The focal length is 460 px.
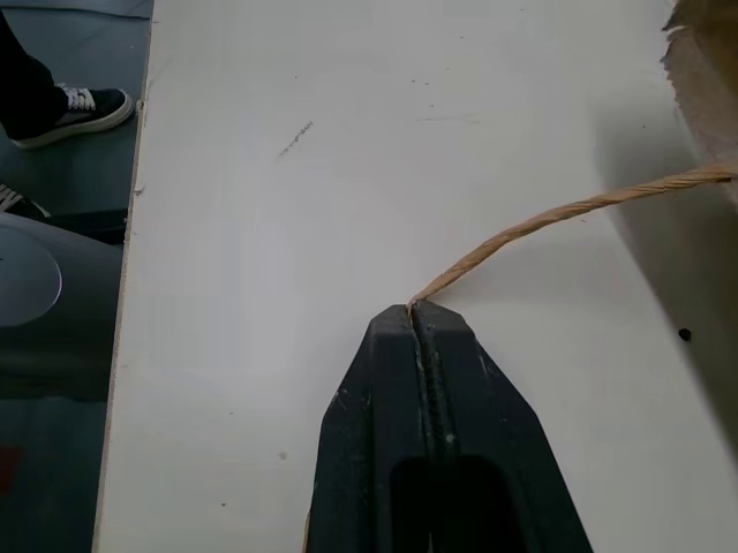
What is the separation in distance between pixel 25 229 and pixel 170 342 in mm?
203

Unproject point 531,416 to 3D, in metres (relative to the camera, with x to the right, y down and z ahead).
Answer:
(0.024, 0.021, 0.066)

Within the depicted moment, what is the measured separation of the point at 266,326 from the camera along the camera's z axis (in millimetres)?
104

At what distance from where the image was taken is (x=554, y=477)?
0.06 m

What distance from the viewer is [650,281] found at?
4.51 inches

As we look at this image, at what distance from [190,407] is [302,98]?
3.78 inches

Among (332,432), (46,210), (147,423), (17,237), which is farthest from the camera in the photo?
(46,210)

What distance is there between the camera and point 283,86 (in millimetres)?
142

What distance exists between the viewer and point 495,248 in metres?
0.11

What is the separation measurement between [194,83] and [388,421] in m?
0.12

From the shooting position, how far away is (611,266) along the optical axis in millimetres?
115

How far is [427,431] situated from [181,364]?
6.1cm

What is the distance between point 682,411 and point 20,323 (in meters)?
0.28

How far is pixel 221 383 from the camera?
98 millimetres

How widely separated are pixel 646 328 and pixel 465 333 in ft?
0.20

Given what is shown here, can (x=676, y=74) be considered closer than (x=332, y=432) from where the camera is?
No

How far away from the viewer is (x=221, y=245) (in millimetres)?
113

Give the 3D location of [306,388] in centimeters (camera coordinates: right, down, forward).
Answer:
(-1.3, 2.5, 9.9)

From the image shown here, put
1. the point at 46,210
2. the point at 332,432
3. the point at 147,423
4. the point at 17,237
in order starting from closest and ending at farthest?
the point at 332,432 → the point at 147,423 → the point at 17,237 → the point at 46,210

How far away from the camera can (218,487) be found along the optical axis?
0.09 meters

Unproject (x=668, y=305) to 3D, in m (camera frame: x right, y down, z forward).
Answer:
(0.076, 0.008, 0.112)

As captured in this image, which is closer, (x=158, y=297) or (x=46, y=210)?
(x=158, y=297)

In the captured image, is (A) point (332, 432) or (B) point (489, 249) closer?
(A) point (332, 432)
